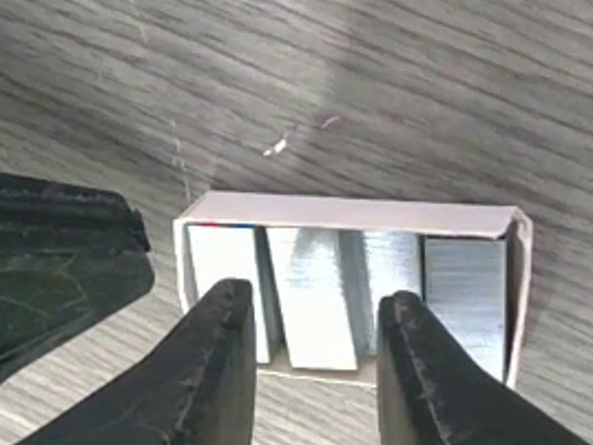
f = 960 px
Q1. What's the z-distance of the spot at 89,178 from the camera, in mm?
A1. 181

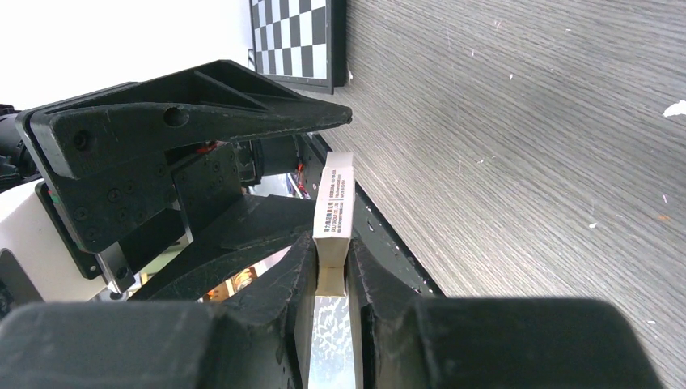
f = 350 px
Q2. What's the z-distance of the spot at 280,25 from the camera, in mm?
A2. 473

